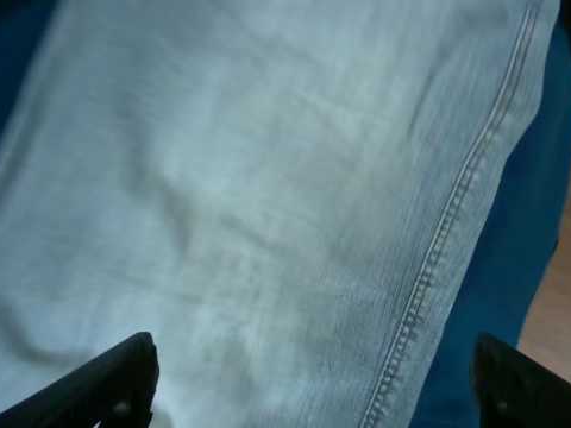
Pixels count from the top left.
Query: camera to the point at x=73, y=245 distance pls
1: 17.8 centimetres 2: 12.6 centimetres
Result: 1
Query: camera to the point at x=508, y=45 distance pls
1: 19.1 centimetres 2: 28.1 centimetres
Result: 1
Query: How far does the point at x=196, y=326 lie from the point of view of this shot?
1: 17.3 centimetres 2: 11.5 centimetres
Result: 1
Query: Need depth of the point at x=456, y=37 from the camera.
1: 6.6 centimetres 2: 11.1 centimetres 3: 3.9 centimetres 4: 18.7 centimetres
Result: 4
